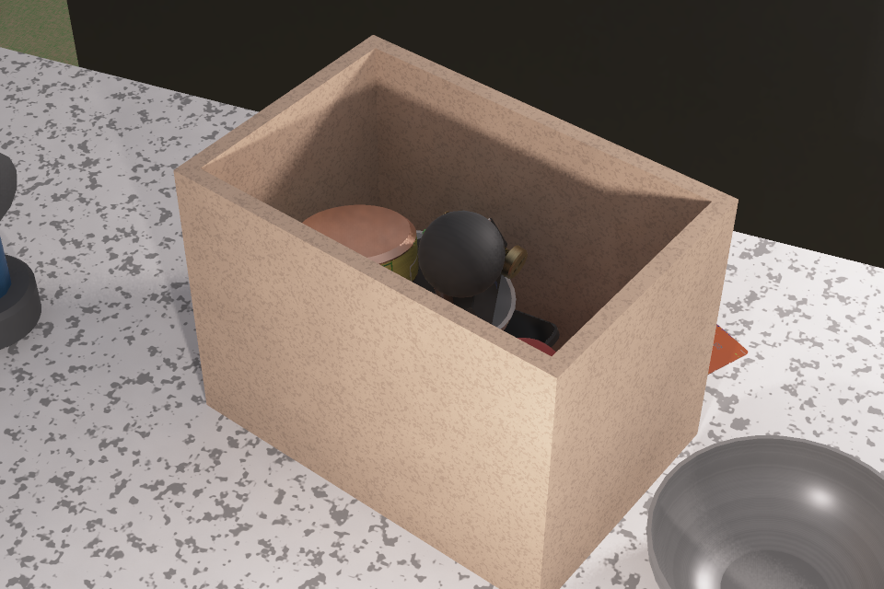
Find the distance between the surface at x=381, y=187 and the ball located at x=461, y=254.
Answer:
around 217 mm
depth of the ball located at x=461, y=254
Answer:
around 982 mm
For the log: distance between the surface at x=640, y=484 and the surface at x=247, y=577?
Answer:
around 275 mm
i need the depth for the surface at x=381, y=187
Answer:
around 1183 mm
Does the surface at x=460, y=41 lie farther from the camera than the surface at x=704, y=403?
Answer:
yes
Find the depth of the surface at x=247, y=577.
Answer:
around 1030 mm
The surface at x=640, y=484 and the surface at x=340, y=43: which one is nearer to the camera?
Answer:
the surface at x=640, y=484
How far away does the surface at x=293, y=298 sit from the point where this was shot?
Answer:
around 989 mm
